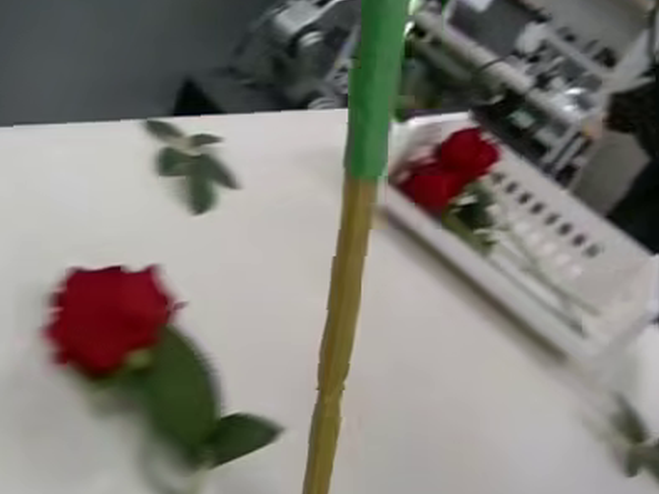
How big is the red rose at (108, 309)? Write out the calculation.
True size ≈ 7.1 cm
Opposite edges: (54, 347), (156, 277)
Size in the image = sqrt((156 - 54)^2 + (347 - 277)^2) = 124 px
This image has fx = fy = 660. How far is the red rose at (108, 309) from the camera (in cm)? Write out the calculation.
Depth = focal length * true size / size in the image = 660 * 7.1 / 124 = 37.8 cm
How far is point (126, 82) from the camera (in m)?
2.680
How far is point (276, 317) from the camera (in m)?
0.559
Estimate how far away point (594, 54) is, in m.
5.500
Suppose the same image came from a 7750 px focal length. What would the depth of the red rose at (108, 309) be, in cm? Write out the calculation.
Depth = focal length * true size / size in the image = 7750 * 7.1 / 124 = 443.8 cm
